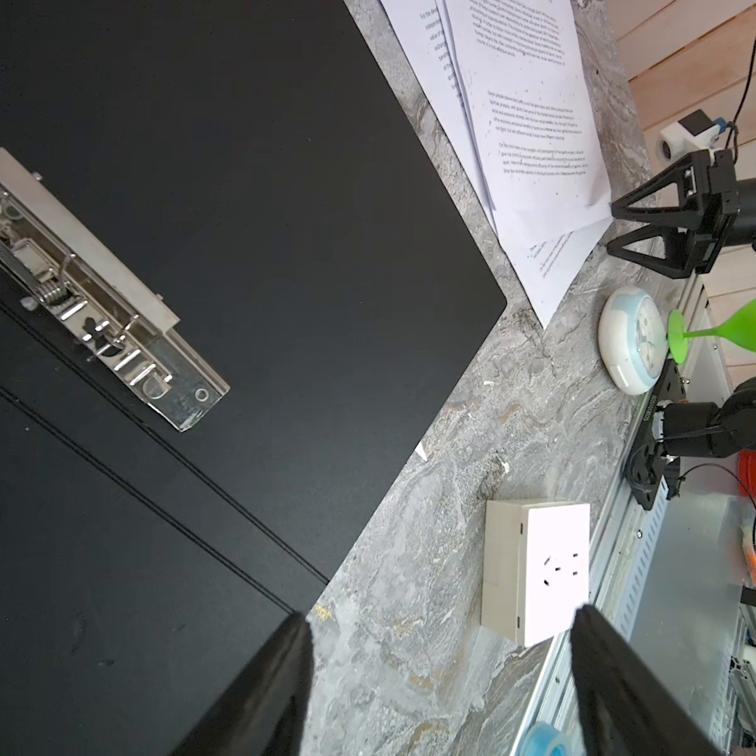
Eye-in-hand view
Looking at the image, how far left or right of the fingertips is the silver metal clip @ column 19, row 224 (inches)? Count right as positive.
-6
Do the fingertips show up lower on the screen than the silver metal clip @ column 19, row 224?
yes
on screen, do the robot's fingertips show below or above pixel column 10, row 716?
above
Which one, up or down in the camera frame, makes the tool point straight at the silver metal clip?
up
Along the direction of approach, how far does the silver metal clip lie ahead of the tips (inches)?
4
